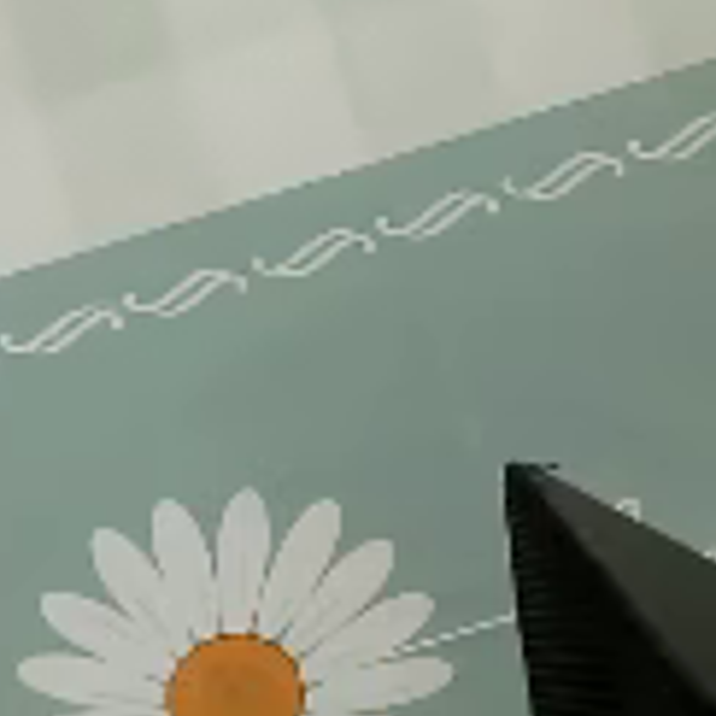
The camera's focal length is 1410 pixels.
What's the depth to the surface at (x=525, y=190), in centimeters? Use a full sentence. Measured from the camera, the surface at (x=525, y=190) is 37.4 centimeters away.
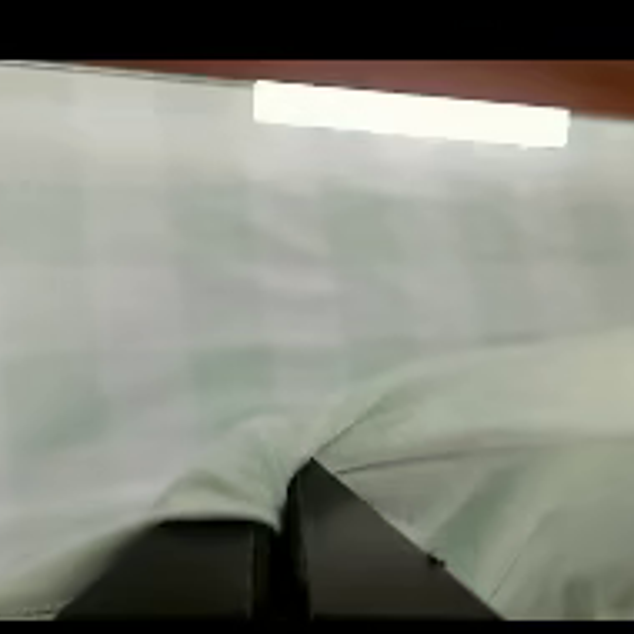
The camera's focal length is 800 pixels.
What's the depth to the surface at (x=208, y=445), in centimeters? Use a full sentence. Measured from the camera, the surface at (x=208, y=445) is 33.1 centimeters away.
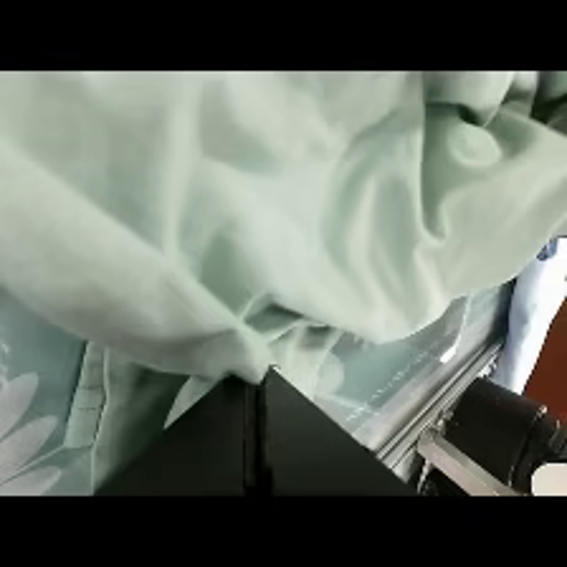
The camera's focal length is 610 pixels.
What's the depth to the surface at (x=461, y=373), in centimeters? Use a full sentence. Measured from the camera, the surface at (x=461, y=373) is 63.3 centimeters away.
